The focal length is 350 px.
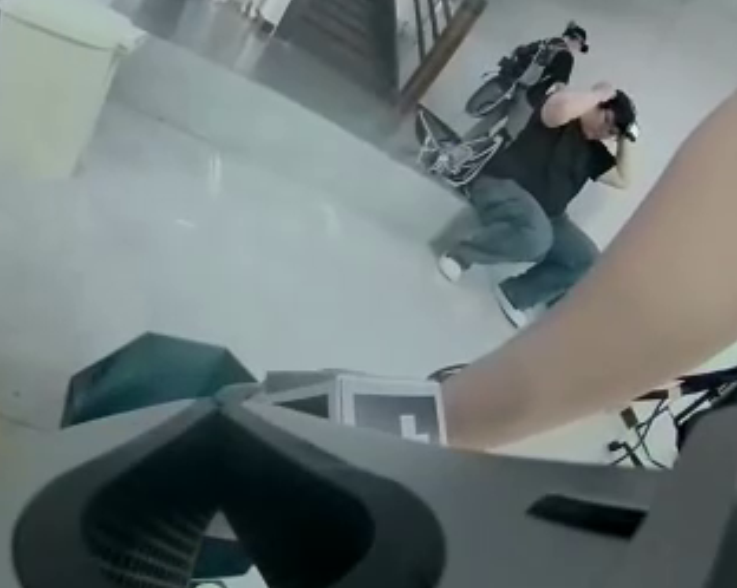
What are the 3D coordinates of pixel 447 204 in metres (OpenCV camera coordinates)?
(0.403, -0.428, 1.811)

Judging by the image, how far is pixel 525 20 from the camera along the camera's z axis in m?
3.581

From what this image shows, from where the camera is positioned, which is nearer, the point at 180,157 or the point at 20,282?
the point at 20,282

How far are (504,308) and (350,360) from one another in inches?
53.45

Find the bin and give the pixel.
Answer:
[154, 374]

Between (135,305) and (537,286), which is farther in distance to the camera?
(537,286)

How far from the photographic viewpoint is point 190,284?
0.740m

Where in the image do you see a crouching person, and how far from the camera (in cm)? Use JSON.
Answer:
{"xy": [542, 192], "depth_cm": 174.7}

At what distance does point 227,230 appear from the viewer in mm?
940

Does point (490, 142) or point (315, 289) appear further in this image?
point (490, 142)

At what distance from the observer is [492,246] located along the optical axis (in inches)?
67.33

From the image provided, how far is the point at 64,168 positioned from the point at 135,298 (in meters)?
0.398

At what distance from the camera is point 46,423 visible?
0.386 meters

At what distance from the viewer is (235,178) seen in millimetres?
1130

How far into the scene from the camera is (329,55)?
273.2cm

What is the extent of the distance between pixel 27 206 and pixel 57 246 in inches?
5.24

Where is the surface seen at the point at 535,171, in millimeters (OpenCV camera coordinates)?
(846, -555, 1750)

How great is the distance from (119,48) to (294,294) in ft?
2.479

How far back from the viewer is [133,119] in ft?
3.038
